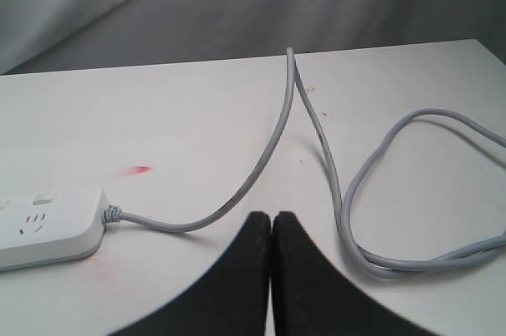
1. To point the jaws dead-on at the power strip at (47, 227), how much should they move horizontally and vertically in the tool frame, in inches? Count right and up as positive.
(-7.0, -4.2)
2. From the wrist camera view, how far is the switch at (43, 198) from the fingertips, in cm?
32.0
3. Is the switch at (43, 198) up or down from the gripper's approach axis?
down
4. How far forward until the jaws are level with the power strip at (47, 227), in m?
0.196
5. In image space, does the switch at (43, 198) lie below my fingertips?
no
